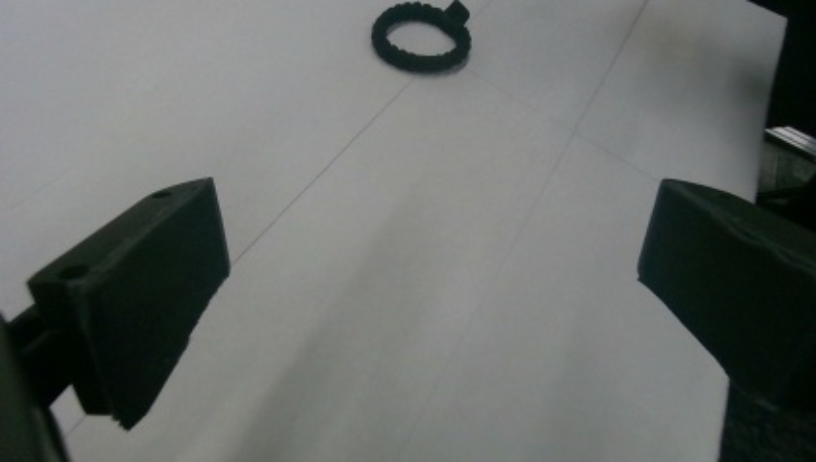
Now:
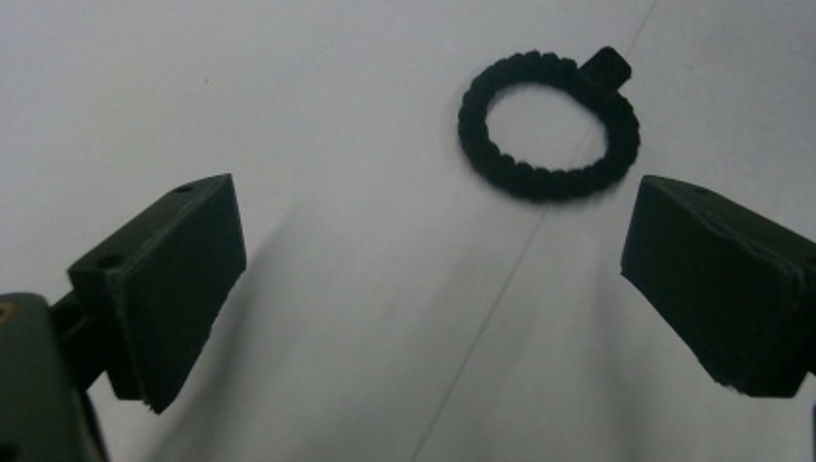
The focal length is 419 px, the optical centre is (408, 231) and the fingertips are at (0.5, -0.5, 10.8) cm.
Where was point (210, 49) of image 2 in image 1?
out of view
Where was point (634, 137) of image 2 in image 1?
[468, 45]
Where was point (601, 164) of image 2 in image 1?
[447, 55]
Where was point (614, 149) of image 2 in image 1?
[457, 50]
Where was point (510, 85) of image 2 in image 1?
[404, 21]
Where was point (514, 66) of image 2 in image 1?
[406, 10]
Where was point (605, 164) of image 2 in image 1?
[449, 55]
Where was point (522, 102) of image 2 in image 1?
[411, 29]
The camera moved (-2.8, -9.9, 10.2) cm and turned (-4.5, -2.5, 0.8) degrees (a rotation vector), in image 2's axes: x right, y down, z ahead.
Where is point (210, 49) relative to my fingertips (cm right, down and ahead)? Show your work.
Match in image 1: out of view, so can't triangulate
Depth by eye ≈ 13.1 cm
Right of the camera = (x − centre x) × depth ÷ focal length = (210 − 408) × 13.1 ÷ 419 = -6.2 cm
Down from the camera = (y − centre y) × depth ÷ focal length = (49 − 231) × 13.1 ÷ 419 = -5.7 cm
From the fingertips = (right, down, depth) − fingertips = (-6.2, -5.7, 13.1) − (0.5, -0.5, 10.8) = (-6.7, -5.2, 2.3) cm
Would closing now pinch that exact spot? no
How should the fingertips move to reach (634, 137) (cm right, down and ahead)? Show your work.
Match in image 1: (468, 45)
Lens distortion: small
Corrected for the turn = (468, 45) rotated by (4.5, 2.5, -0.8) degrees = (487, 2)
Disparity in x = 487 − 634 = -147 px
Pixels from centre = 487 − 408 = 79 px
Depth = (focal length × move right − pixels from centre × move ahead) ÷ disparity = (419 × (-2.8) − 79 × 10.2) ÷ (-147) = (-1173.2 − 805.8) ÷ (-147) = -1979 ÷ (-147) = 13.5 cm
Right of the camera = (x − centre x) × depth ÷ focal length = (634 − 408) × 13.5 ÷ 419 = 7.3 cm
Down from the camera = (y − centre y) × depth ÷ focal length = (137 − 231) × 13.5 ÷ 419 = -3.0 cm
From the fingertips = (right, down, depth) − fingertips = (7.3, -3.0, 13.5) − (0.5, -0.5, 10.8) = (6.8, -2.5, 2.7) cm
Would closing now pinch that exact spot? no
